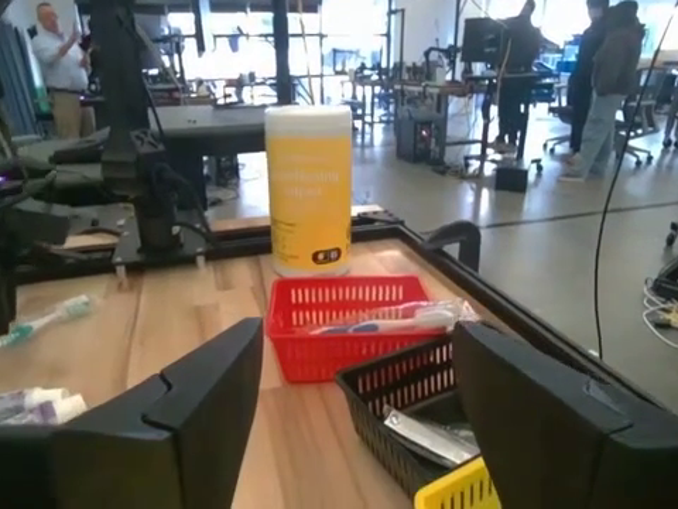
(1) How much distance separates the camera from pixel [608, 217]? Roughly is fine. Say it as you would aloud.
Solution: Three hundred forty-three centimetres
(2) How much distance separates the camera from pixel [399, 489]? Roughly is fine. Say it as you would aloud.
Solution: Thirty-one centimetres
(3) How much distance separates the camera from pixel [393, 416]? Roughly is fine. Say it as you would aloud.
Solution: Thirty-four centimetres
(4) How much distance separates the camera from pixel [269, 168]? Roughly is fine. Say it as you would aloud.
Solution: Fifty-seven centimetres
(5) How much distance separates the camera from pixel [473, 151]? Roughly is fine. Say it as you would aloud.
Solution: Four hundred eighty-seven centimetres
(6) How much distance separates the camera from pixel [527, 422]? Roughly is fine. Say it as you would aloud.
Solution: Eight centimetres
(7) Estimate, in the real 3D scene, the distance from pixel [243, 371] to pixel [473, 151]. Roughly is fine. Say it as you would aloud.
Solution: Five hundred eleven centimetres
